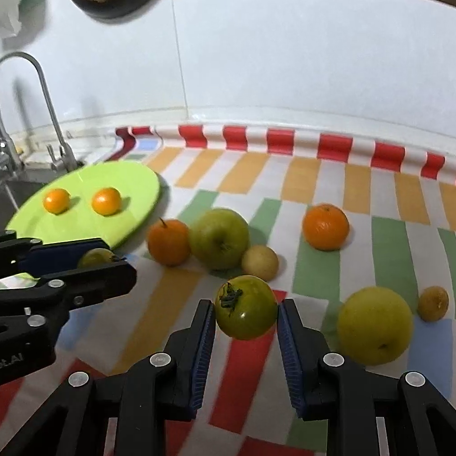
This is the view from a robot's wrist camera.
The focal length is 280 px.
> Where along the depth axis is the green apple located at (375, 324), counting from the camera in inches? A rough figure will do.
5
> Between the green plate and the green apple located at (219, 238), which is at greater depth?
green plate
